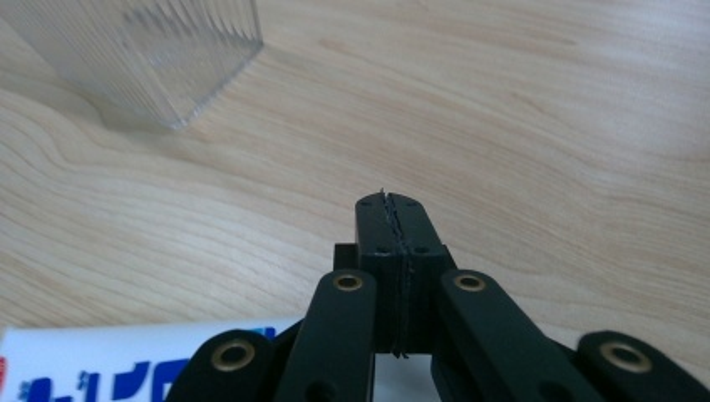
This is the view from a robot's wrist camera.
If I'm looking through this camera, how far away is point 673,156? Give it in inches.

6.9

If I'm looking through this camera, how far away is point 231,19? Give it in inches.

7.4

If I'm looking through this camera, how far away is point 267,143? Give it in inches.

7.2

If I'm looking through this camera, how far away is point 278,138? Give it in inches.

7.3

If I'm looking through this camera, how far away is point 233,270? Give it in inches.

5.9

If I'm looking through this camera, how far away is point 575,305? Give it in inches.

5.5

Find the distance between point 692,330 and the camera. Give it in inches.

5.3

